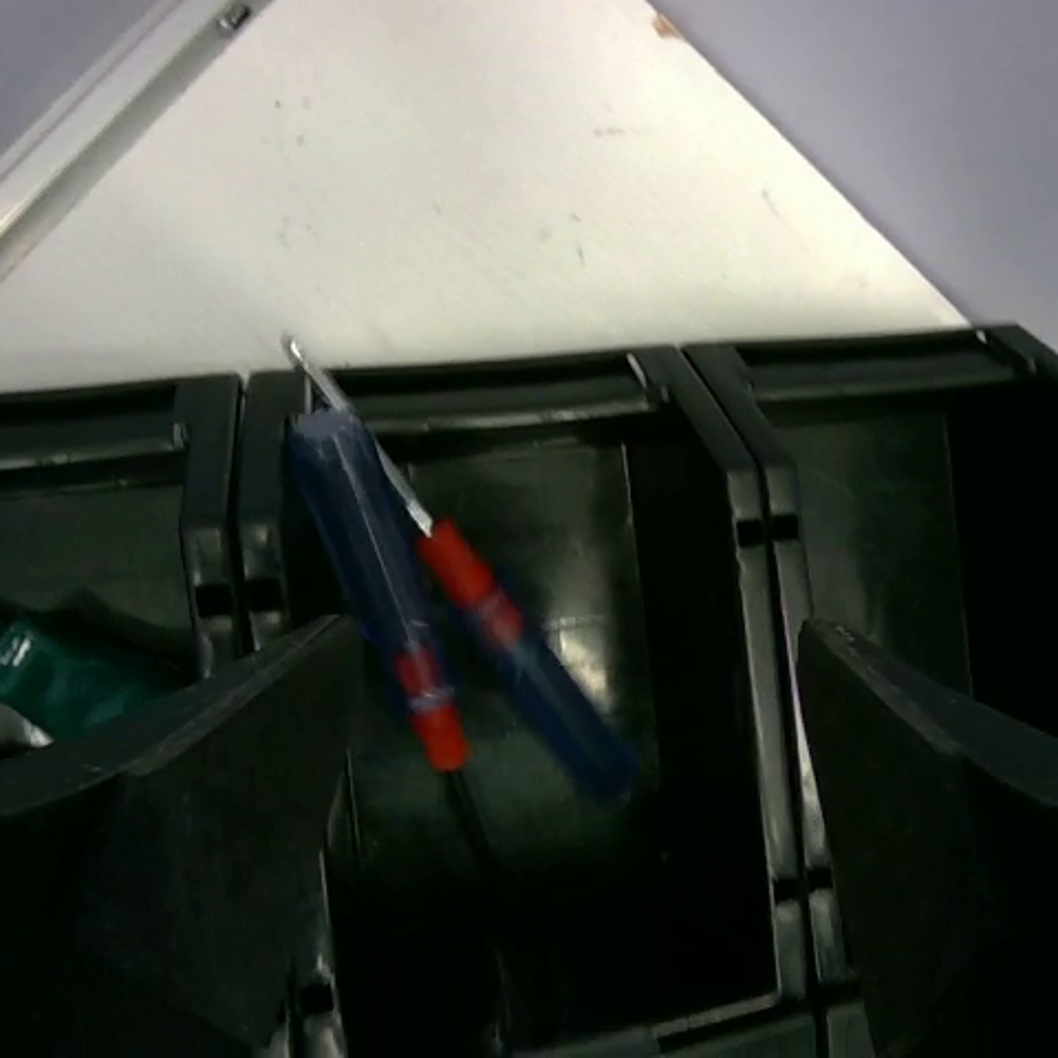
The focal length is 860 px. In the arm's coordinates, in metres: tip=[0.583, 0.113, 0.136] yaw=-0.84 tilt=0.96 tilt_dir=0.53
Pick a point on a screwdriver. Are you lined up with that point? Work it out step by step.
Screwdriver: at (67, 682)
Where the gripper would land if lowered straight down: (499, 616)
Offset right in the picture ≈ -0.109 m
Offset up in the picture ≈ -0.015 m
Picture right, in the arm's axes = (cos(yaw), sin(yaw)) = (cos(-0.84), sin(-0.84)) = (0.667, -0.745)
Picture up, in the arm's axes = (-sin(yaw), cos(yaw)) = (0.745, 0.667)
Move = offset right × picture right + offset up × picture up = -0.109 × (0.667, -0.745) + (-0.015) × (0.745, 0.667) = (-0.084, 0.071) m
New position = tip + move = (0.583, 0.113) + (-0.084, 0.071) = (0.499, 0.184) m
Length of the move = √((-0.084)² + 0.071²) = 0.110 m
Lined up (within 0.02 m)? 0.110 ≥ 0.02, so no
